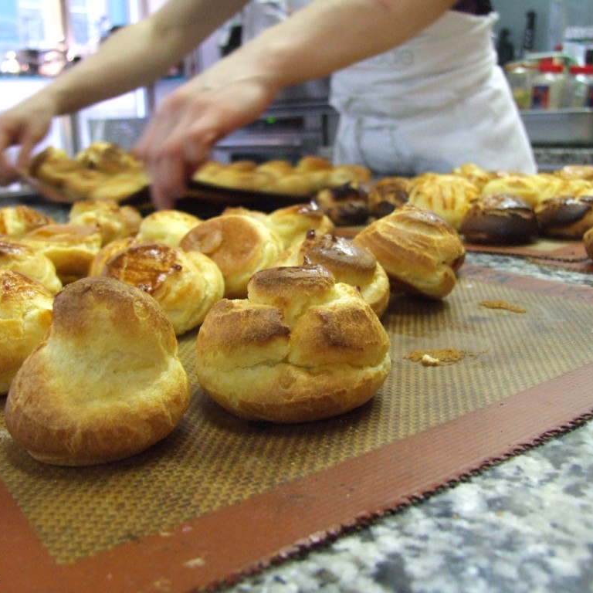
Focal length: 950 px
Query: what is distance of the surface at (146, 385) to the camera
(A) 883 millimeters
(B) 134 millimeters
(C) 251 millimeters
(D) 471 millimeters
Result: (D)
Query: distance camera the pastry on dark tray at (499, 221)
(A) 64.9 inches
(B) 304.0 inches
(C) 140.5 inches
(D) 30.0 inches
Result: (D)
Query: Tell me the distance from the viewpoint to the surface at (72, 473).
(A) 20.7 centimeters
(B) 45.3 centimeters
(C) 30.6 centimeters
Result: (B)
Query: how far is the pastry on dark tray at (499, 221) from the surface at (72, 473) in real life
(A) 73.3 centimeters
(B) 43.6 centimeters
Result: (B)
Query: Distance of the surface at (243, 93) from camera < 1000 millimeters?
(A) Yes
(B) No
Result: (A)
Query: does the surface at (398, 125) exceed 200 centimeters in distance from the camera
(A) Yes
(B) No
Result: (B)
